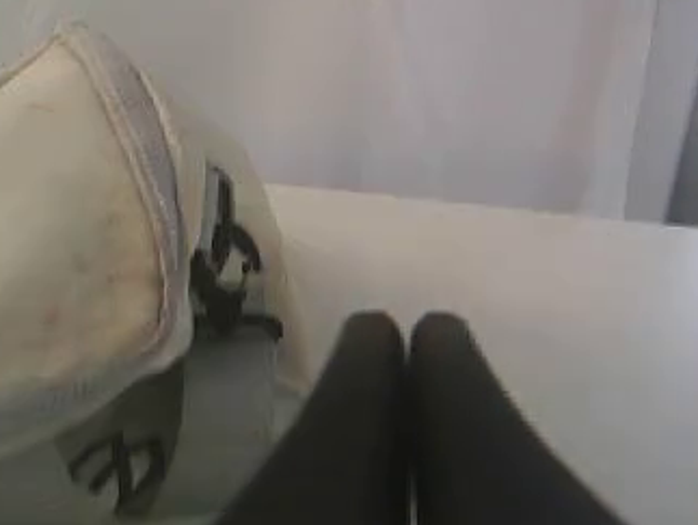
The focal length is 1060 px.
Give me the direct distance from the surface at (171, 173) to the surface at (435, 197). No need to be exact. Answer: 44 cm
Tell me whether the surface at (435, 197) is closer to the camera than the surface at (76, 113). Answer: Nope
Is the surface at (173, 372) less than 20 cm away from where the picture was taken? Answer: Nope
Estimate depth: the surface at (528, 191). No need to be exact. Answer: 84 cm
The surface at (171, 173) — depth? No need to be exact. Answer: 42 cm
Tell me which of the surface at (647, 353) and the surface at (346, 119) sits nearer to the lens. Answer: The surface at (647, 353)
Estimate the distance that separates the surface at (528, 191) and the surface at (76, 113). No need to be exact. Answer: 48 cm
